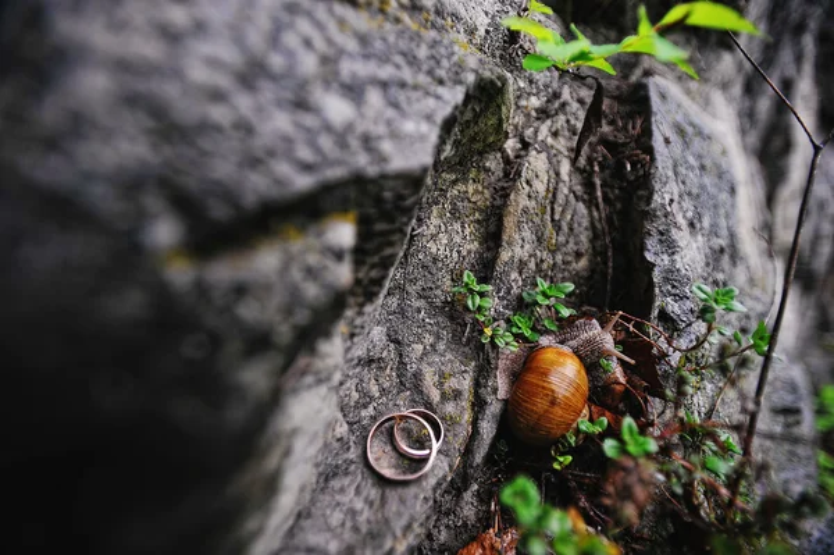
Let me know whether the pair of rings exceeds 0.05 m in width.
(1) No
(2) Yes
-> 1
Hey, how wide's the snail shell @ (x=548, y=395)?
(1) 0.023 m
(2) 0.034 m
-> 2
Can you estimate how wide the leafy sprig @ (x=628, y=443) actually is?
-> 0.015 m
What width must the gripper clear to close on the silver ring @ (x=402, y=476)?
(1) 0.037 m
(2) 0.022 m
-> 2
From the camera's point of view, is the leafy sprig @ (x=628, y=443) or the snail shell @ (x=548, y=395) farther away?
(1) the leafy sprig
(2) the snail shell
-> 2
